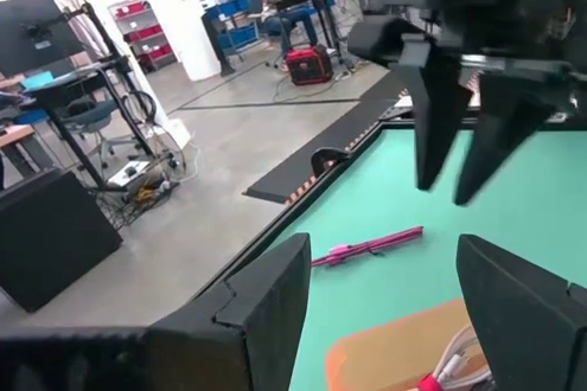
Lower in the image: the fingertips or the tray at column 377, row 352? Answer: the tray at column 377, row 352
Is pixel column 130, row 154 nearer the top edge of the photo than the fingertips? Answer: yes
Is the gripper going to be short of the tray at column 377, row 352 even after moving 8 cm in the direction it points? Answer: yes
